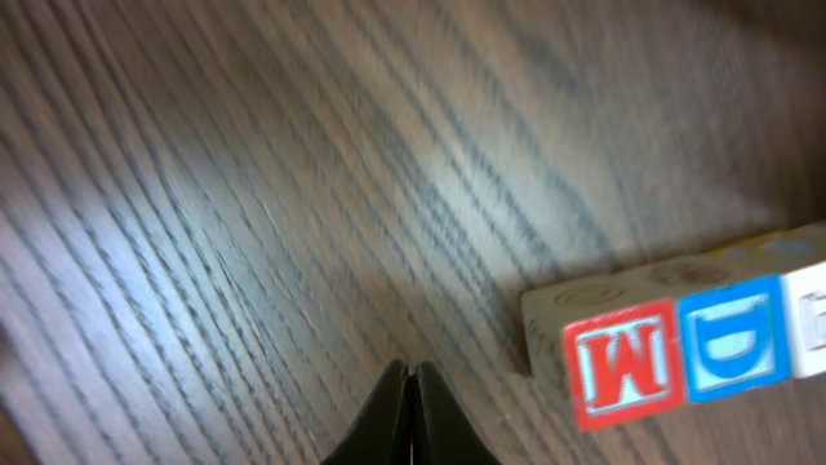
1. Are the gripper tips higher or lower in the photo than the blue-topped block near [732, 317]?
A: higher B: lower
B: lower
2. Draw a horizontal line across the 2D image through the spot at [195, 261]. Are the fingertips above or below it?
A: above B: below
B: below
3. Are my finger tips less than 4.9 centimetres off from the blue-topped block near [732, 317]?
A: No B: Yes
A: No
